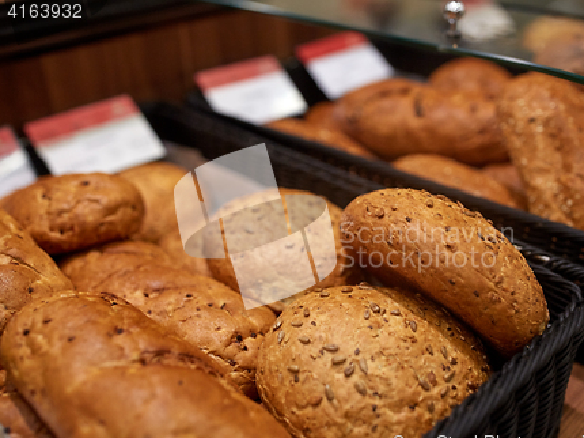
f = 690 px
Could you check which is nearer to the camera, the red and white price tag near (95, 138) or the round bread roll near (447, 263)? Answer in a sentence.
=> It's the round bread roll.
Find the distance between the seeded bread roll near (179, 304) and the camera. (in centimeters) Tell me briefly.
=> Looks like 39.3 cm.
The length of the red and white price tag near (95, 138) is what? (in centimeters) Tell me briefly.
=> Best guess, 10.5 cm.
